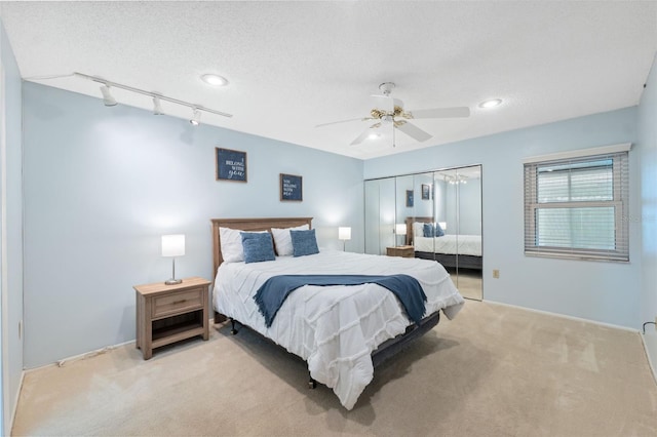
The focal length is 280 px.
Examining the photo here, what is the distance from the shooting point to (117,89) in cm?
262

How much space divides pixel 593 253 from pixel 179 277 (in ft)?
16.6

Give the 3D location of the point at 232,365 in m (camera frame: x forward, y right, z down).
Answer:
(2.47, -0.86, 1.32)

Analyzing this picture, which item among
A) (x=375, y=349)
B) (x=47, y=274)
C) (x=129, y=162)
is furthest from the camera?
(x=129, y=162)

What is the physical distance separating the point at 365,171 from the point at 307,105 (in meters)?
3.12

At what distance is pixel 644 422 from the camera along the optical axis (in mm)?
1751

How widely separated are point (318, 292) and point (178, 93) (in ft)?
7.79

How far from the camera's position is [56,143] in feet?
8.43

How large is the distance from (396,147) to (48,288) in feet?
16.0

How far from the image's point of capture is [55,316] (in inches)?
100

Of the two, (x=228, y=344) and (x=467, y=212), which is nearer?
(x=228, y=344)

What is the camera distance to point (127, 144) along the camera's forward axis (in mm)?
2971

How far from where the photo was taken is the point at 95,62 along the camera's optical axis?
2.16 meters

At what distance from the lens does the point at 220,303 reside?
331 cm

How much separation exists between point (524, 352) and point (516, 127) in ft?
9.57

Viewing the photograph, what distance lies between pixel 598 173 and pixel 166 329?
5.32 m

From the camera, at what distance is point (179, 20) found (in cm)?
172

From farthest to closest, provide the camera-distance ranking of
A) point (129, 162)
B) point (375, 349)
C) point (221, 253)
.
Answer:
point (221, 253) → point (129, 162) → point (375, 349)

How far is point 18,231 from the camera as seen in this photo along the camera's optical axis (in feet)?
7.18

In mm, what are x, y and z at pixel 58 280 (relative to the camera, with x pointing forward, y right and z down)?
(2566, -2512, 577)

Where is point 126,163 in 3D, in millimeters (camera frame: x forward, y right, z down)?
(2957, -2158, -588)

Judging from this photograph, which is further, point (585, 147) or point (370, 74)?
point (585, 147)
